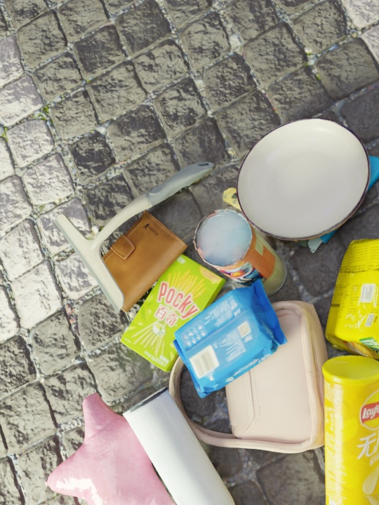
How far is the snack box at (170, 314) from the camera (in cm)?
93.3
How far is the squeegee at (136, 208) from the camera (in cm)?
94.9
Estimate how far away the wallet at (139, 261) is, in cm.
95.2
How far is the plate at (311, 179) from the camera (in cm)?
91.0
